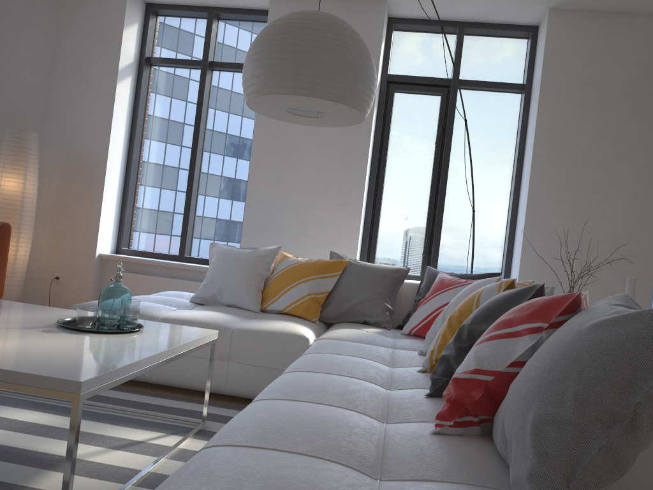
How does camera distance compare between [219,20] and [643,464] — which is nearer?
[643,464]

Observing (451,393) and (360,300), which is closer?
(451,393)

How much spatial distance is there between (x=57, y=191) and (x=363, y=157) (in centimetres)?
276

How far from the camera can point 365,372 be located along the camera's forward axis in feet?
6.85

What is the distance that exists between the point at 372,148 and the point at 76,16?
2.91 m

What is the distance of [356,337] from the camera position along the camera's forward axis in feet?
9.63

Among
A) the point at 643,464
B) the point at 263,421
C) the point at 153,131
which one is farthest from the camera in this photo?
the point at 153,131

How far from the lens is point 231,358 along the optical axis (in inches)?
115

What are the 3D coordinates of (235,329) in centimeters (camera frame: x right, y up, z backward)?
(-47, -44, -295)

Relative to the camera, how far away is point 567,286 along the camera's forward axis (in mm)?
4457

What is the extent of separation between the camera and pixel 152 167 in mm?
5448

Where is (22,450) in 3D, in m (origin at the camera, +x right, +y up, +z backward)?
(-1.10, -0.74, -2.04)

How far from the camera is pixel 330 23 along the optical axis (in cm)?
231

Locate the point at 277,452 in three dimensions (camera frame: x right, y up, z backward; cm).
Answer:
(-10, -44, -119)

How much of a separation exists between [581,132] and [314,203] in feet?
7.23

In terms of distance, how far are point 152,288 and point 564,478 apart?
4.45 metres

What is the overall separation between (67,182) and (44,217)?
1.24ft

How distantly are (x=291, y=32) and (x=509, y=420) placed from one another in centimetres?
172

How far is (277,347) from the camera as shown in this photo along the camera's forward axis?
289 centimetres

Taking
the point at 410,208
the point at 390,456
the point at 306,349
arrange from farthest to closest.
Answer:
the point at 410,208 > the point at 306,349 > the point at 390,456

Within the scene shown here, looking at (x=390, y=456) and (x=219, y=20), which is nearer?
(x=390, y=456)

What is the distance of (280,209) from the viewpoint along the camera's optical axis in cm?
479

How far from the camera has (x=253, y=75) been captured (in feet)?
7.68
